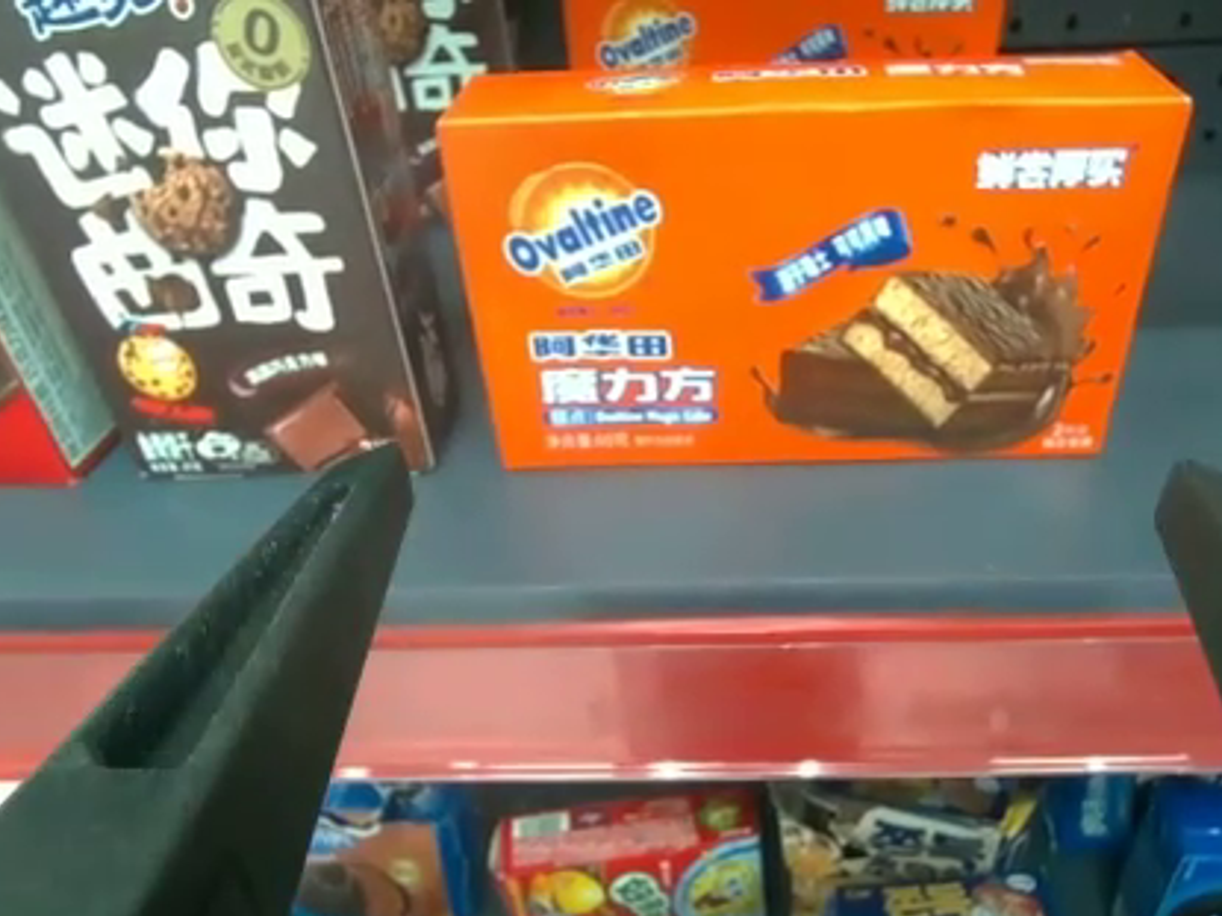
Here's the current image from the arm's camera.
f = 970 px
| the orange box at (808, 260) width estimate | 0.102 m |
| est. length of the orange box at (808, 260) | 0.173 m |
